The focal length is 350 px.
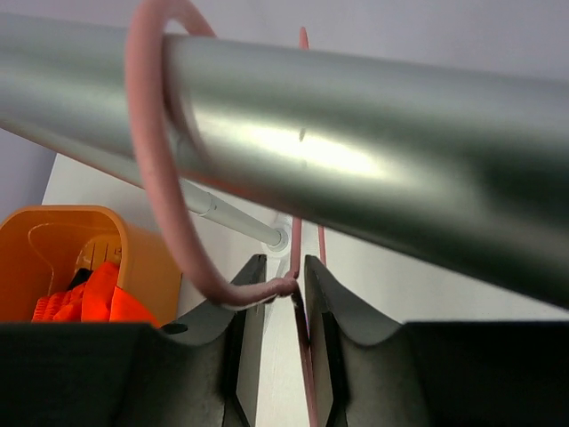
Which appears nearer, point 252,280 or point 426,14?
point 252,280

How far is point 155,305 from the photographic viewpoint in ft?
1.684

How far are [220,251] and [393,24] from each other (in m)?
0.416

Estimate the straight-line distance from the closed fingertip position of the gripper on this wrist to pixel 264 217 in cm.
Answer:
43.2

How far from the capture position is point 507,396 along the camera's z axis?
0.095 feet

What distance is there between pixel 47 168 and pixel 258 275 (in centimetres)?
88.9

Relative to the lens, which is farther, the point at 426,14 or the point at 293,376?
the point at 293,376

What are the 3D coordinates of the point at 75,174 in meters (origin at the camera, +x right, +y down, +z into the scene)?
(-0.464, -0.093, 0.752)

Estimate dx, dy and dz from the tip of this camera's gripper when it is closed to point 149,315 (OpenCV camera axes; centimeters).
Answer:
(-18.2, 11.1, 31.1)

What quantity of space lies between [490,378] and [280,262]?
0.510 meters

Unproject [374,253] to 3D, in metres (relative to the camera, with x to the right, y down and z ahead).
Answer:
(0.127, 0.052, 0.509)

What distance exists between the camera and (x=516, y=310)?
0.436 metres

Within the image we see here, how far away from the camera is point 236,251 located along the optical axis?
58.2cm

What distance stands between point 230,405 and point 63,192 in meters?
0.841

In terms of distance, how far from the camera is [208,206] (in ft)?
1.049

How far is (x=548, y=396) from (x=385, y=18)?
1.525 feet

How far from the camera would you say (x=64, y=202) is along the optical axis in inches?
29.20

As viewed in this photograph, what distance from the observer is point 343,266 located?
20.43 inches

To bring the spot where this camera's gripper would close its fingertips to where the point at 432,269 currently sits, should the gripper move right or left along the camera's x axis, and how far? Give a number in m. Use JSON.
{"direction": "right", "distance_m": 0.201}

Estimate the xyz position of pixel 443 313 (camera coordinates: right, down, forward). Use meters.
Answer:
(0.207, 0.128, 0.461)

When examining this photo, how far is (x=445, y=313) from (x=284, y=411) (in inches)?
10.44

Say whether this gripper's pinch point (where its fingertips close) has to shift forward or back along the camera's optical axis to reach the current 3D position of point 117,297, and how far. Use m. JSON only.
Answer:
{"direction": "forward", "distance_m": 0.284}

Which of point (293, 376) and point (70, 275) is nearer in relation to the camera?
point (293, 376)

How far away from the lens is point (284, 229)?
533 mm

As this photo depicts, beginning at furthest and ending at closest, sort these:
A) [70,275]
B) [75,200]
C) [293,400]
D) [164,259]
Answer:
1. [75,200]
2. [70,275]
3. [164,259]
4. [293,400]

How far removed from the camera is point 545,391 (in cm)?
2.9

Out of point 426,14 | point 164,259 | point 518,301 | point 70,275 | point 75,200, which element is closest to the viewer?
point 426,14
